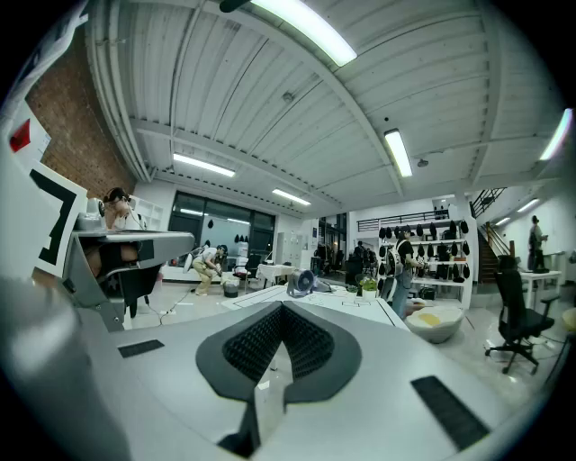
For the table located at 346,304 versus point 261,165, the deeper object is point 261,165.
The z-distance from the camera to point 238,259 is 3.88 m.
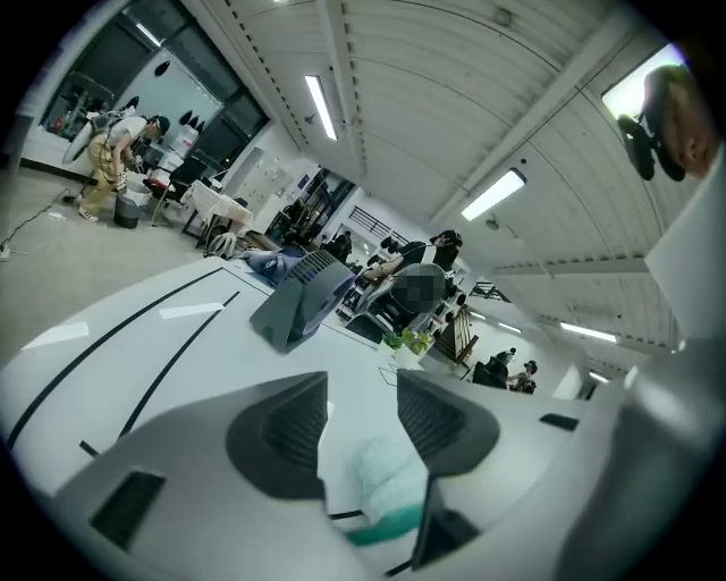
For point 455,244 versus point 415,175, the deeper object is point 415,175.
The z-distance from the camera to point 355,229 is 4.84 m.
